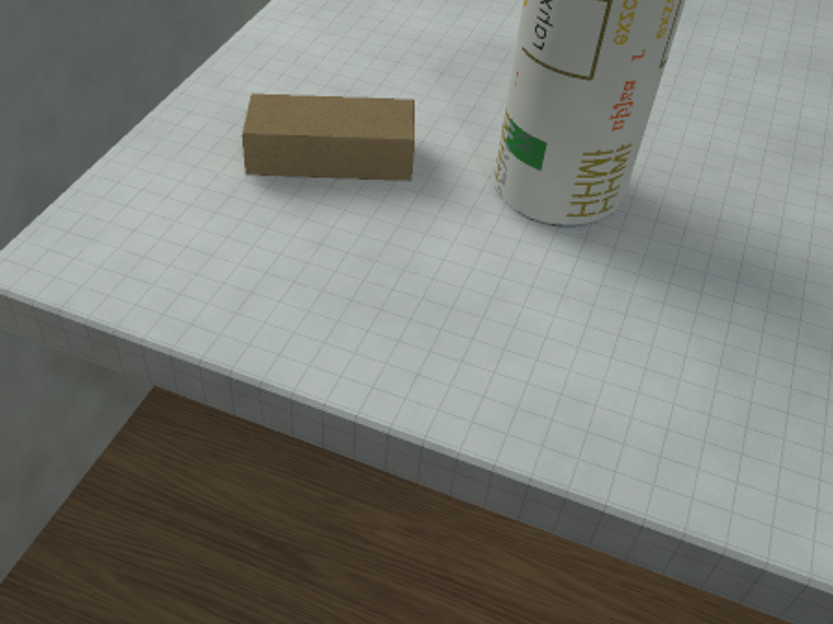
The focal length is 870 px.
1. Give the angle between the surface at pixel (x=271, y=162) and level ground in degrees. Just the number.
90
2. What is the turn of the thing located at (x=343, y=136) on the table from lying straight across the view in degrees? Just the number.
1
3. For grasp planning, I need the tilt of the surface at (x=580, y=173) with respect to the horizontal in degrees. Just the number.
90
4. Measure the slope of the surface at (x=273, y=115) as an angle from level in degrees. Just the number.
0
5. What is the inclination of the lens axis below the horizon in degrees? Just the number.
45
